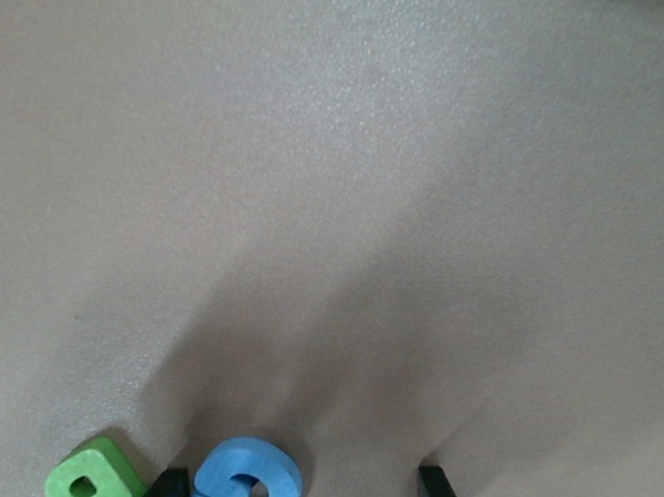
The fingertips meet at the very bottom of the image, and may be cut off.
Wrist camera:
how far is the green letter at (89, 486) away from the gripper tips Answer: ~6.5 cm
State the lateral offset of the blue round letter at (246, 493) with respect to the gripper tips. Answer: left: 1.5 cm
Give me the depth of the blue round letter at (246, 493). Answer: ~14.2 cm
